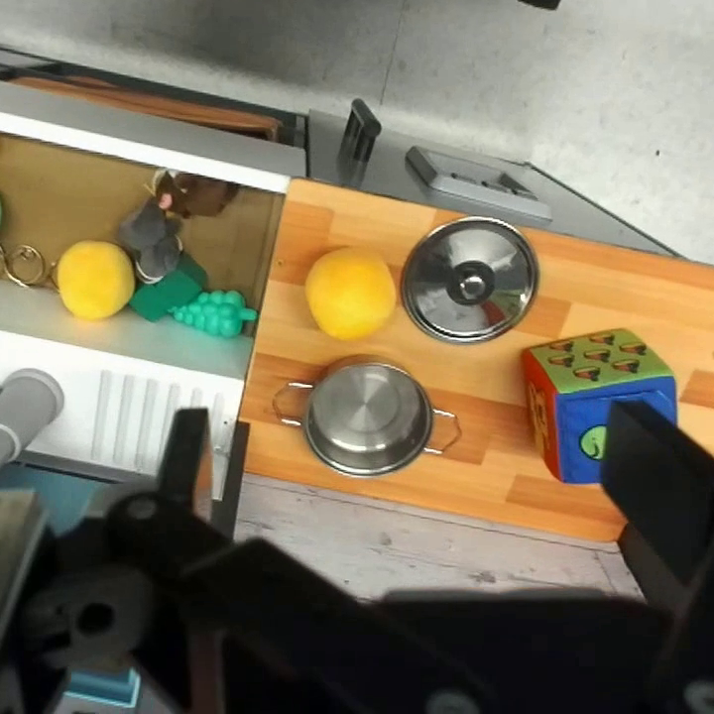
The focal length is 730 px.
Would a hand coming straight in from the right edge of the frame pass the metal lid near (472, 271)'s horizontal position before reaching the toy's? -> no
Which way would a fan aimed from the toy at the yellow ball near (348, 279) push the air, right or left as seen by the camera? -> left
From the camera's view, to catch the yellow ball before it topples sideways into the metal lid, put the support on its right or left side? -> right
